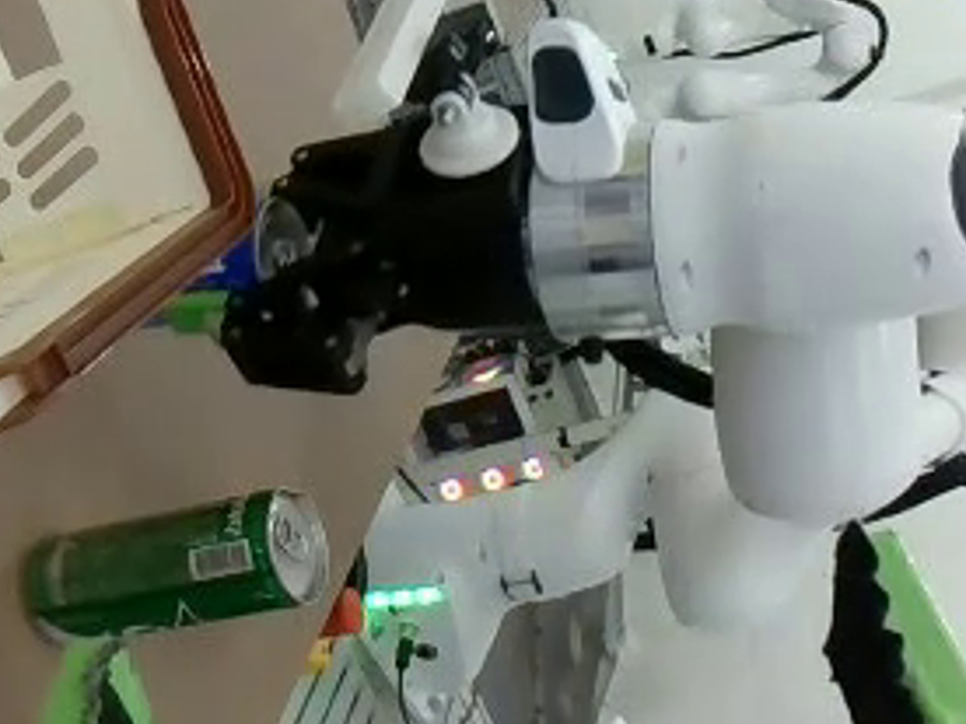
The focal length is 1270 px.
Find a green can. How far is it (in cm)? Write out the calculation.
Pixel: (236, 557)
Endpoints: (164, 519), (187, 625)
Span in pixels = sqrt((187 - 164)^2 + (625 - 519)^2) = 108 px
Actual span: about 4.7 cm
Distance = focal length * actual span / span in pixels = 1270 * 4.7 / 108 = 55.3 cm
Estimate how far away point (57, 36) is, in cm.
39.5
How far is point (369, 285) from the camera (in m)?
0.53
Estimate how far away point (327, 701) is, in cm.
104.6
